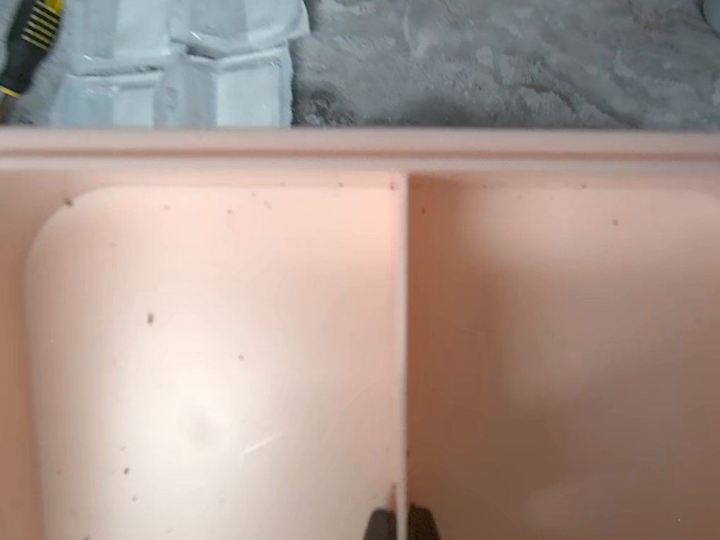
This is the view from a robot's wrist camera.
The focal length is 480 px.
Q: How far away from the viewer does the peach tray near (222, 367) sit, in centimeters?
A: about 11.1 cm
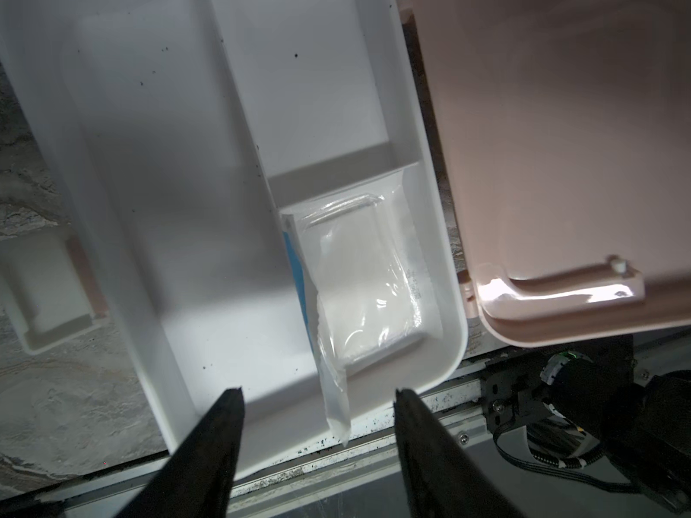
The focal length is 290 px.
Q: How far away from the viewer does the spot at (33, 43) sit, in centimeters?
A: about 9.3 cm
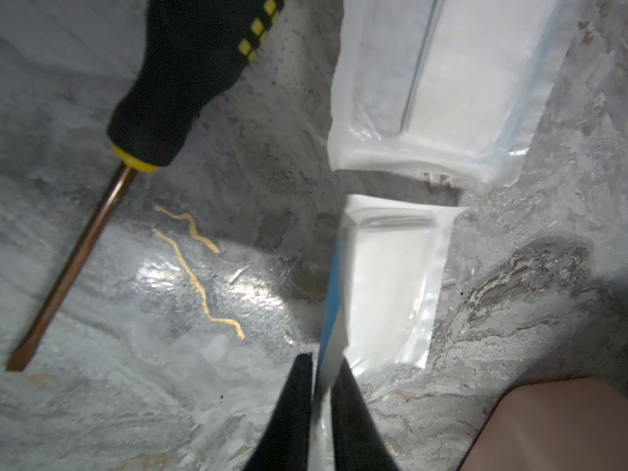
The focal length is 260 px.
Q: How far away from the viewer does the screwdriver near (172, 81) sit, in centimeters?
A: about 7.0 cm
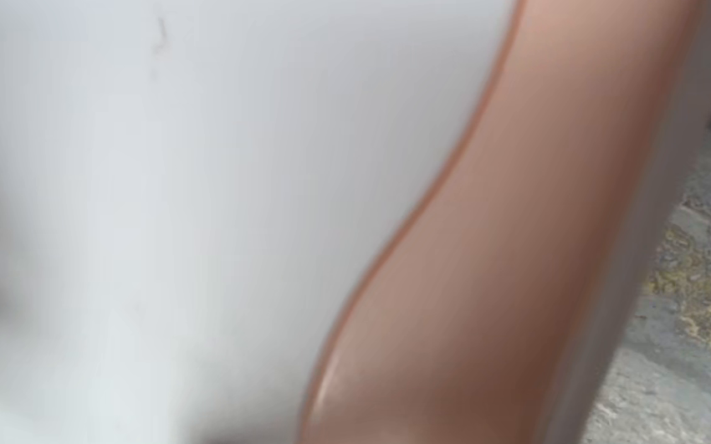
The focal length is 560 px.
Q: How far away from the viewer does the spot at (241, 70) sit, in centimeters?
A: about 7.8 cm
